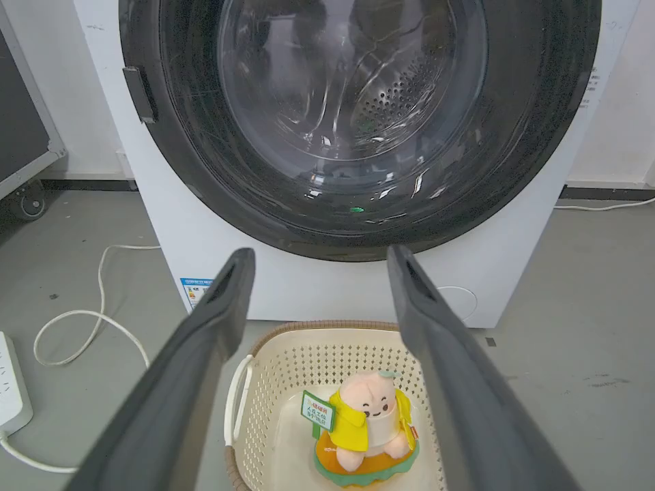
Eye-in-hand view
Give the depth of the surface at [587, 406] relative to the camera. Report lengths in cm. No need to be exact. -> 55
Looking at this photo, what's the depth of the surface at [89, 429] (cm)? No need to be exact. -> 53
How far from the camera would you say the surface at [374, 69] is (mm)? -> 404
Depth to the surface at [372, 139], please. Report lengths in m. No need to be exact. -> 0.46
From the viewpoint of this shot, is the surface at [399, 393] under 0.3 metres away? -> no
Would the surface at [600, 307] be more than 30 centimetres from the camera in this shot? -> yes
